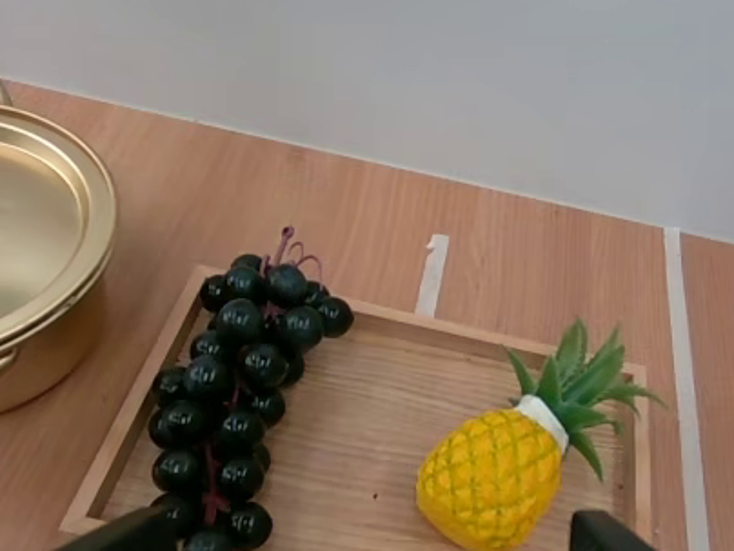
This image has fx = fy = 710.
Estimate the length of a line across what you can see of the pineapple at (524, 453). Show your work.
Real span: about 12.6 cm
Edge pixels: (457, 543), (618, 331)
Span in the image = sqrt((618 - 457)^2 + (543 - 331)^2) = 266 px
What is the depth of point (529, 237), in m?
0.490
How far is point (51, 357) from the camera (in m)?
0.338
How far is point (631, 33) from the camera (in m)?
0.411
